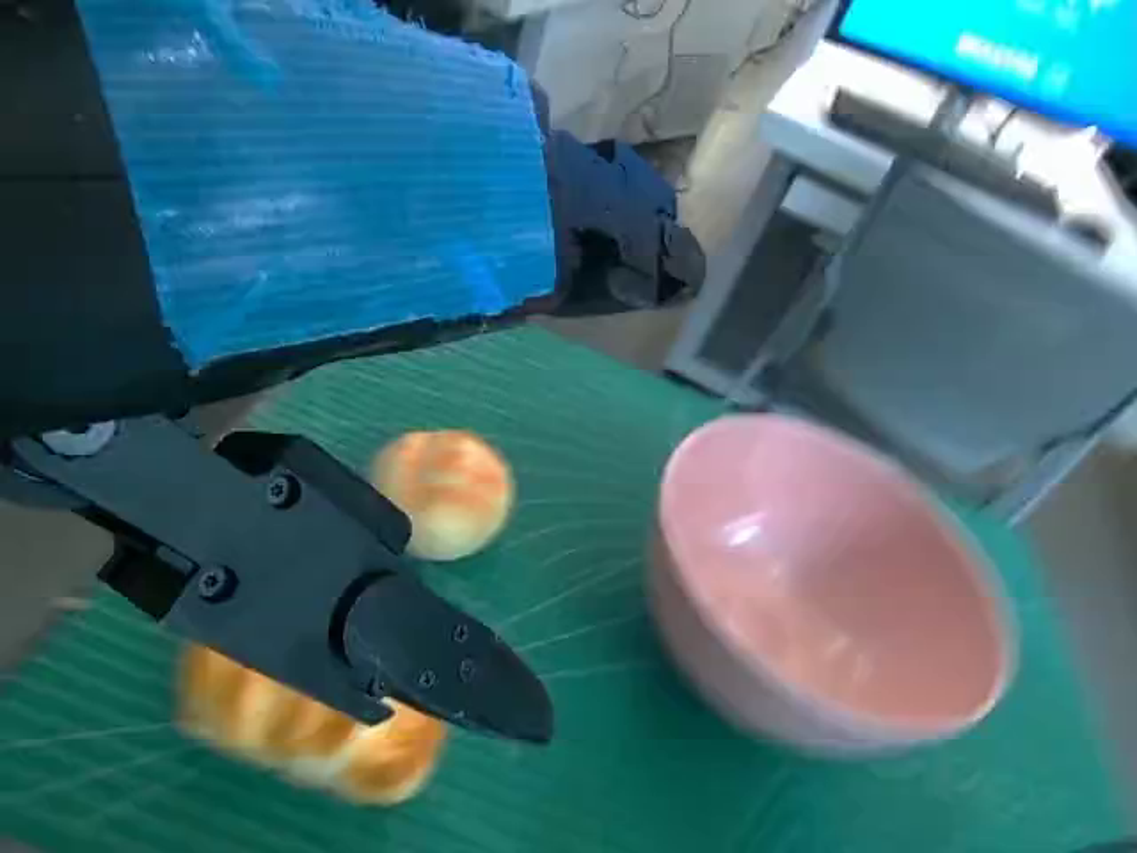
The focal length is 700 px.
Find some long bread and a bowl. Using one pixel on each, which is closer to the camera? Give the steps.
Long bread: pixel (301, 738), depth ~ 24.8 cm
Bowl: pixel (828, 594), depth ~ 43.3 cm
Compare the depths: 24.8 < 43.3
Closer to the camera: long bread
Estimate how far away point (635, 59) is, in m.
1.97
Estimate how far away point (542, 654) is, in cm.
37.2
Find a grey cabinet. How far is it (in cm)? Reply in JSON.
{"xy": [924, 267], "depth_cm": 98.2}
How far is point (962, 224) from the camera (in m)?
0.92
